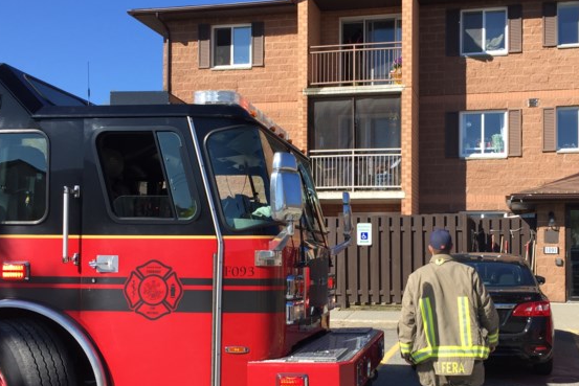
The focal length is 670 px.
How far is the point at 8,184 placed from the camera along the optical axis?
4.83m

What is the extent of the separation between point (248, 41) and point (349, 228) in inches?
644

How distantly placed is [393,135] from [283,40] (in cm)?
462

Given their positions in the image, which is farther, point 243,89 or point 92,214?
point 243,89

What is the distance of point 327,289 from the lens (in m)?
5.71

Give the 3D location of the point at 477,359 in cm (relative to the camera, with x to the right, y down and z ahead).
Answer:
(137, 121, 472)

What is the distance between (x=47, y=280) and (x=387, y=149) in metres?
16.0

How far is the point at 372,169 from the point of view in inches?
780

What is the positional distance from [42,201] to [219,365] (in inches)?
64.9

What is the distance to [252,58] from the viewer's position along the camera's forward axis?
71.1ft

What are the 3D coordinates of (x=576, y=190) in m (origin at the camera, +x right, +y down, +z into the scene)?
(6.88, -0.07, 15.64)

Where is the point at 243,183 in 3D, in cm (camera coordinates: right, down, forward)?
(-31, -6, 470)

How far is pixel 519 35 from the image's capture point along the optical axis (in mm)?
19268

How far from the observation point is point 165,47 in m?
22.4

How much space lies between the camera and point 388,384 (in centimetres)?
751

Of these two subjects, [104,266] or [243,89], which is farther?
[243,89]

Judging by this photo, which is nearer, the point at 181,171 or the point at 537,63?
the point at 181,171

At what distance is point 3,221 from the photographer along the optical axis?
4792 mm

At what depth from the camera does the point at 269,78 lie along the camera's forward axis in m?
21.5

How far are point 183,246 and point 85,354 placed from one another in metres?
1.01

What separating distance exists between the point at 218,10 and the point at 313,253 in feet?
58.2
